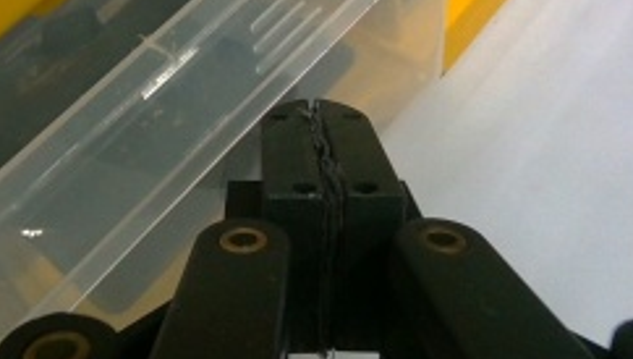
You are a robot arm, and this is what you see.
| the spot at 581,40 depth value | 0.185 metres. |
| the spot at 587,334 depth value | 0.146 metres. |
| the spot at 262,255 depth value | 0.070 metres. |
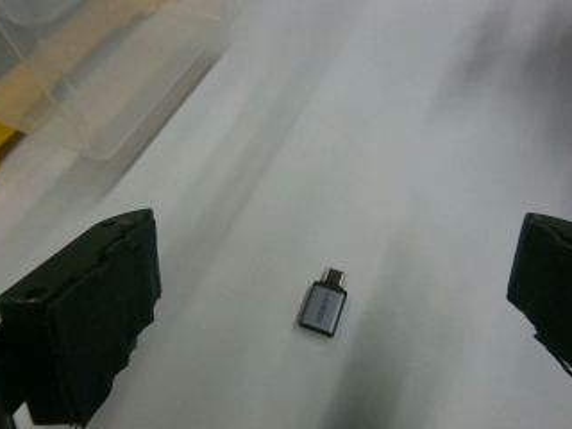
| the small grey adapter at pixel 324,302 depth value | 0.151 metres. |
| the spot at 179,331 depth value | 0.154 metres. |
| the spot at 311,177 depth value | 0.190 metres. |
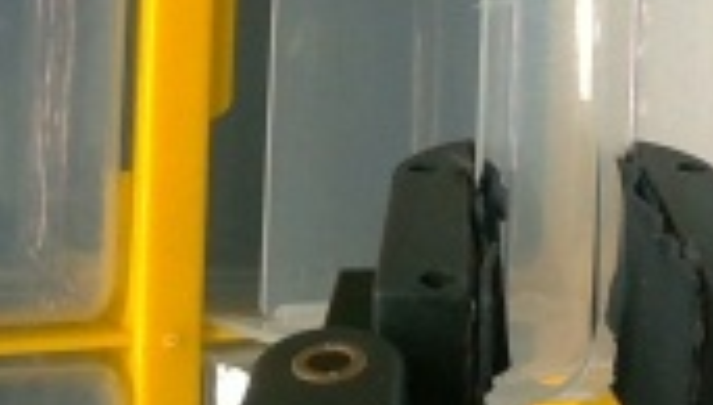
| the spot at 564,369 depth value | 0.099 metres. |
| the spot at 206,386 depth value | 0.168 metres. |
| the spot at 72,98 depth value | 0.161 metres. |
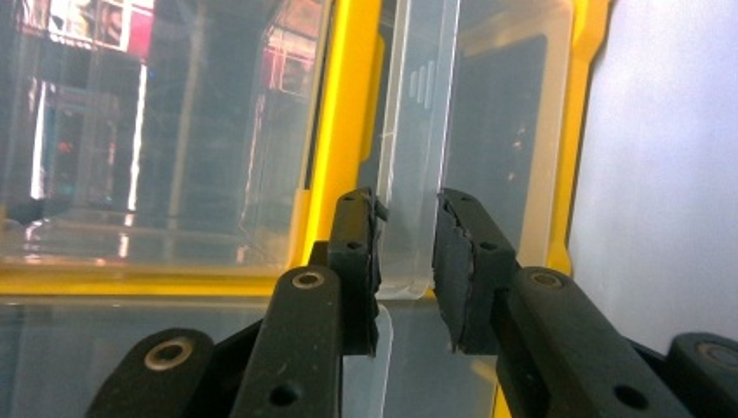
| the spot at 735,213 depth value | 0.119 metres. |
| the spot at 566,16 depth value | 0.146 metres. |
| the spot at 533,121 depth value | 0.149 metres. |
